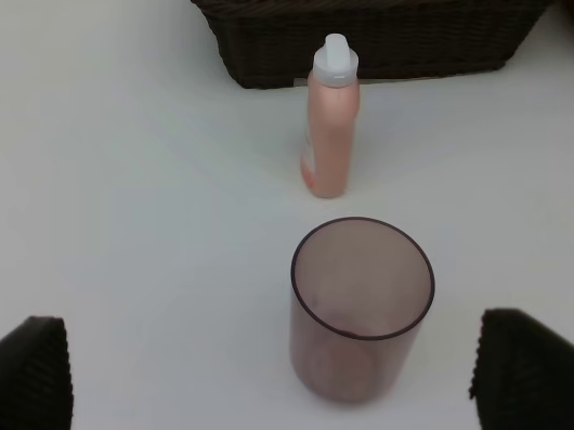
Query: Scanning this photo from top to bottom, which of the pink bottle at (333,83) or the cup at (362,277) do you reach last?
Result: the cup
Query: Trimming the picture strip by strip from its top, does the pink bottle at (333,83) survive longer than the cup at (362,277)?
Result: no
